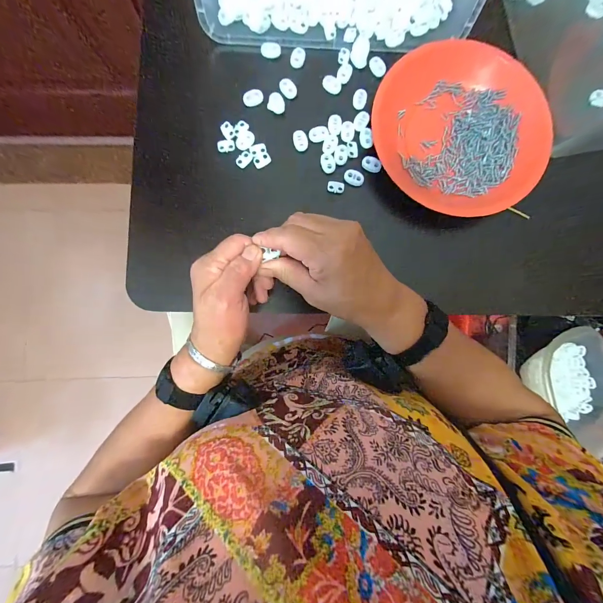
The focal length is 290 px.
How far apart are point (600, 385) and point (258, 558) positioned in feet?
2.329

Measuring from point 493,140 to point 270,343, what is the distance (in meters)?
0.377

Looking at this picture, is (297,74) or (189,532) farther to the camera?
(297,74)

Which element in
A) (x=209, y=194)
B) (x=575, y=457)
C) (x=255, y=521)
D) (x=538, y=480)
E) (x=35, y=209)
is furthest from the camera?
(x=35, y=209)

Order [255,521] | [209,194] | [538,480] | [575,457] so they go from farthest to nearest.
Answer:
1. [209,194]
2. [575,457]
3. [538,480]
4. [255,521]

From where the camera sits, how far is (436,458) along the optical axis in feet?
0.644

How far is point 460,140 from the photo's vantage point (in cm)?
32.7

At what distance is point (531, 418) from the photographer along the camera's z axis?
0.270m

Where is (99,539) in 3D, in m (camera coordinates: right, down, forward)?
(-0.131, 0.154, 0.186)

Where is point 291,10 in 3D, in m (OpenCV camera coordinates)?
(-0.012, -0.324, 0.320)

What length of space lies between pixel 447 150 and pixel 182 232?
0.315m

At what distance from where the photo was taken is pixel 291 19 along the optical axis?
0.320m

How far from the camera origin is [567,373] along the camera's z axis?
21.85 inches

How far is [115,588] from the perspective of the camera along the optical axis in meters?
0.168

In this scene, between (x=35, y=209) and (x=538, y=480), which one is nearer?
(x=538, y=480)

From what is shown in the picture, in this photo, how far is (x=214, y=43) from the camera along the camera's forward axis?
32.4 cm

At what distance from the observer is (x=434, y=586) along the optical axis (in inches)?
5.73

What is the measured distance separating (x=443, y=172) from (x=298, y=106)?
18.0cm

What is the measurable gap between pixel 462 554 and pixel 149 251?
35.4cm

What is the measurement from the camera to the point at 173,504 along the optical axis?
18.8 centimetres

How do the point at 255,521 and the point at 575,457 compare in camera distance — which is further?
the point at 575,457

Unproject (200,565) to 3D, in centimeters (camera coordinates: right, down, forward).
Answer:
(-5.6, 14.7, 16.1)

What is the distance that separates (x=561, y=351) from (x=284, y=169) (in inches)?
23.90
